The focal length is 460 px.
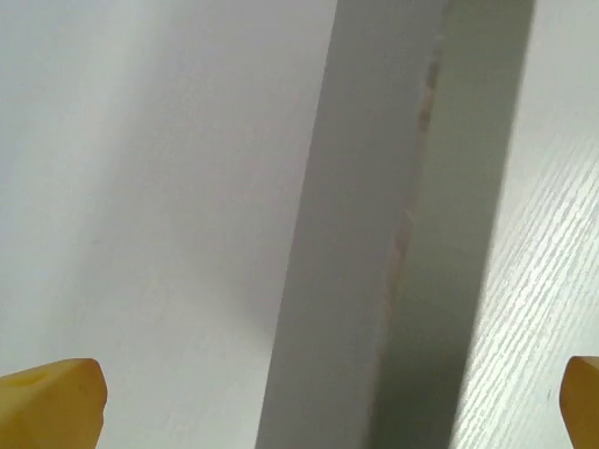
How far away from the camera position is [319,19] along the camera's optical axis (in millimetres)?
201

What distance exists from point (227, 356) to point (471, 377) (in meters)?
0.110

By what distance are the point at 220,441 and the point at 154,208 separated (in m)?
0.108

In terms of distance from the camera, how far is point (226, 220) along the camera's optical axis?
0.204 m

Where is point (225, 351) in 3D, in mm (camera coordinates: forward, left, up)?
(205, 33, -56)

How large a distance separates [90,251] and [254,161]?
8.3 centimetres

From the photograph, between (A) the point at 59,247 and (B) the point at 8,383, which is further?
(A) the point at 59,247

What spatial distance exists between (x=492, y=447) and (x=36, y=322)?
0.212 meters

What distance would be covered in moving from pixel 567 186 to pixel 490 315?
0.067m

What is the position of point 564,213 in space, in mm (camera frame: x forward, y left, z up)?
(198, -118, 5)

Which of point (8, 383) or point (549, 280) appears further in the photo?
point (549, 280)

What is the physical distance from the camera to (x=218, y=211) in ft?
0.668

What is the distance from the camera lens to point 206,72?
0.202m

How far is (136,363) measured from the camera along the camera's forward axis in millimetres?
206

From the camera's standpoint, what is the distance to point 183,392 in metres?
0.206

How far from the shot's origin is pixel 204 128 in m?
0.203

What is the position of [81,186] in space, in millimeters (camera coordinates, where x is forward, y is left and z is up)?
(204, 96, 17)

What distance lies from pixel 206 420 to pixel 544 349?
0.155 meters

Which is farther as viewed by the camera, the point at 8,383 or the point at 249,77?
the point at 249,77

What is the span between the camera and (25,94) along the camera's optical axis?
204 mm

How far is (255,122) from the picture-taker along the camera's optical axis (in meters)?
0.202
